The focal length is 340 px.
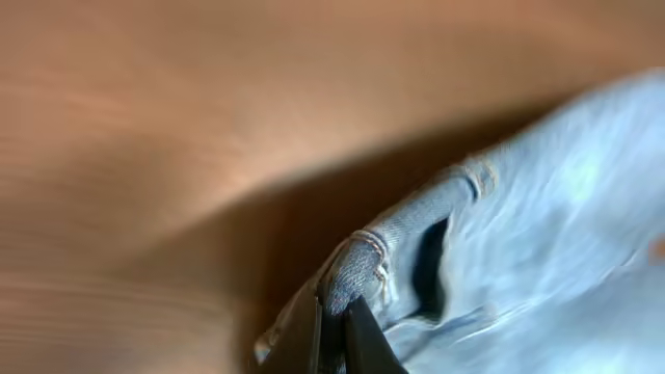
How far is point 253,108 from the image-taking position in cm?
24.8

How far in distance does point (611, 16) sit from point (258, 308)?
19.75 inches

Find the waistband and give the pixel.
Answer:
(357, 271)

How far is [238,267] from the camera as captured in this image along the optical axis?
0.786 feet

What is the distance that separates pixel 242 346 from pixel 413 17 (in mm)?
304

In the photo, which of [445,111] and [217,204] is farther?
[445,111]

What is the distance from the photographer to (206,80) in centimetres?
23.8

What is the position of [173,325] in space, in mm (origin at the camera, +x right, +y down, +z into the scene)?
(-107, 92, 224)

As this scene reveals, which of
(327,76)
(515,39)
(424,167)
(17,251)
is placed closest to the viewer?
(17,251)

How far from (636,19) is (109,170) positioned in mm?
578

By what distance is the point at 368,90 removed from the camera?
28.1cm

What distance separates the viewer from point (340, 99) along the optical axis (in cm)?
27.2

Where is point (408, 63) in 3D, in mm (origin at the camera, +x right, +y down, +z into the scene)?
(66, -109, 296)

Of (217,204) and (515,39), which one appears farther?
(515,39)

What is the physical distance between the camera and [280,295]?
24.8cm

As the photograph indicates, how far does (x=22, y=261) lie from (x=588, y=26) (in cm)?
55.6

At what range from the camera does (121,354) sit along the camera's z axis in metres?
0.213

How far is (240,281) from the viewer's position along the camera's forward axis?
0.240m
